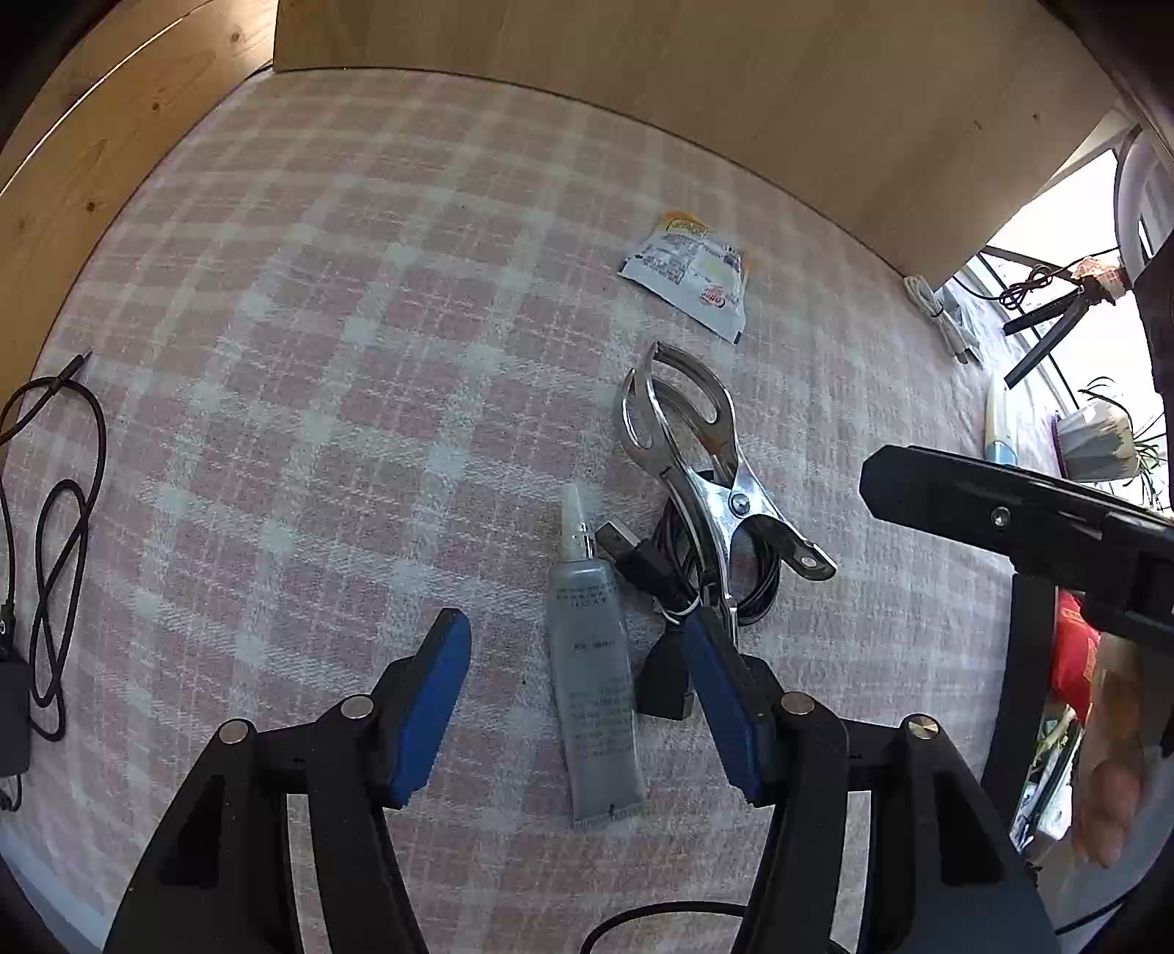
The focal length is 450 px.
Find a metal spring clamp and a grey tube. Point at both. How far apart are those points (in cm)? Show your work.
Metal spring clamp: pixel (718, 499), depth ≈ 13.7 cm
Grey tube: pixel (596, 684), depth ≈ 13.0 cm
Difference in the image plane ≈ 6.9 cm
Depth difference = 13.7 − 13.0 = 0.7 cm
Straight-line distance = √(difference in the image plane² + depth difference²) = √(6.9² + 0.7²) = 6.9 cm
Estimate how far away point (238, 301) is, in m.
0.12
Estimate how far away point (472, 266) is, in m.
0.15
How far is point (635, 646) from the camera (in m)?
0.14
